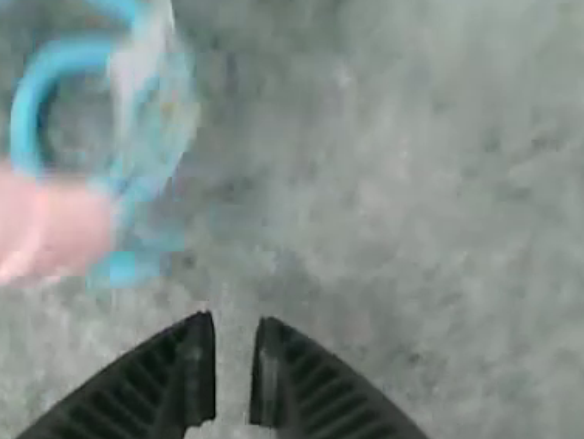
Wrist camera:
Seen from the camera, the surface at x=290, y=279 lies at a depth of 17.1 centimeters.
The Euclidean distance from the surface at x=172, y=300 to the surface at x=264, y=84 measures 5.7 centimeters.
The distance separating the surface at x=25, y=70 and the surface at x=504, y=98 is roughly 12.1 centimeters.
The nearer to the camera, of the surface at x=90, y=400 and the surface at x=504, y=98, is the surface at x=90, y=400.
